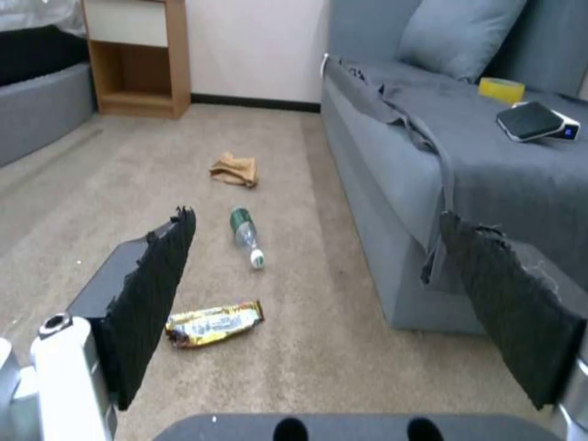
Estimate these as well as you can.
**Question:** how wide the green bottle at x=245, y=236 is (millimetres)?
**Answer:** The green bottle at x=245, y=236: about 59 millimetres.

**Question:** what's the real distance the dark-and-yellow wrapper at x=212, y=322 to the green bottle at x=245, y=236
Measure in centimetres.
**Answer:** Around 22.4 centimetres, point to point.

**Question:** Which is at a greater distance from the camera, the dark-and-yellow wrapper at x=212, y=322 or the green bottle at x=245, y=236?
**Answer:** It would be the green bottle.

